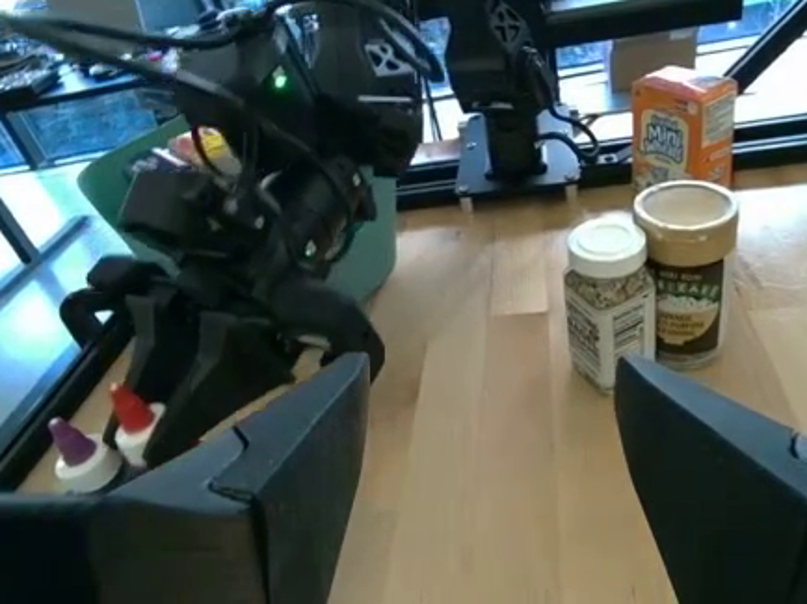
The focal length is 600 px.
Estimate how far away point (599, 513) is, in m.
0.329
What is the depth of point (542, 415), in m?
0.392
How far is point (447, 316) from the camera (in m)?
0.494
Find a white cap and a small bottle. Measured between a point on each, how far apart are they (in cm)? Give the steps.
White cap: pixel (605, 242), depth ≈ 34.7 cm
Small bottle: pixel (608, 285), depth ≈ 34.6 cm
Difference across the image ≈ 2.5 cm
Depth difference = 34.7 - 34.6 = 0.1 cm
Total distance = sqrt(difference across the image^2 + depth difference^2) = sqrt(2.5^2 + 0.1^2) = 2.5 cm
